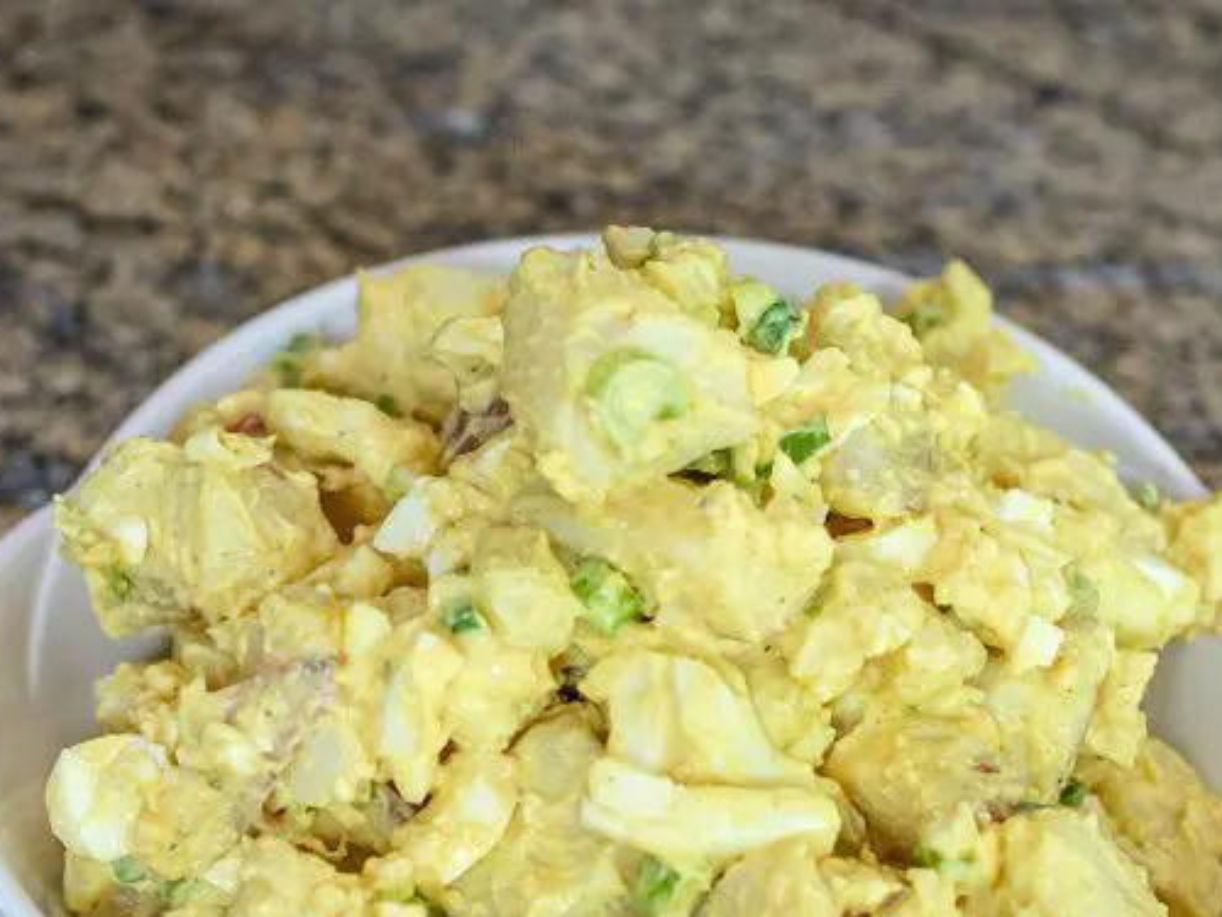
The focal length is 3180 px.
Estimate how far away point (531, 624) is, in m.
0.363
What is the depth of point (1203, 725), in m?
0.427
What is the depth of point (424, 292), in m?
0.423
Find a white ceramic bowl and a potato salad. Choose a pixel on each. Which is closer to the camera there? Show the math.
White ceramic bowl: pixel (1211, 703), depth ≈ 42.7 cm
Potato salad: pixel (653, 727), depth ≈ 35.9 cm
Comparison: 35.9 < 42.7
Closer: potato salad
